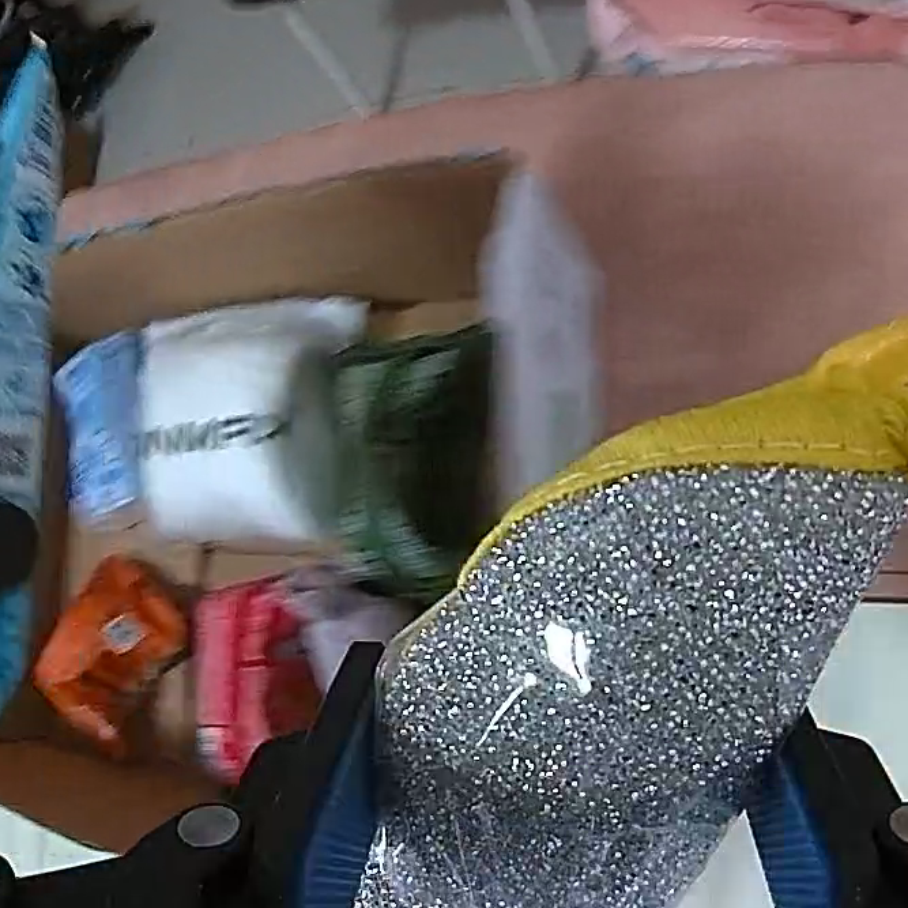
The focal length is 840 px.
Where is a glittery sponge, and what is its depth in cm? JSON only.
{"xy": [633, 681], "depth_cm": 9.9}
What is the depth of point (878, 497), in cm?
10.2
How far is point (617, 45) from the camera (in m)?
0.839
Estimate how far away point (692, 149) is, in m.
0.368
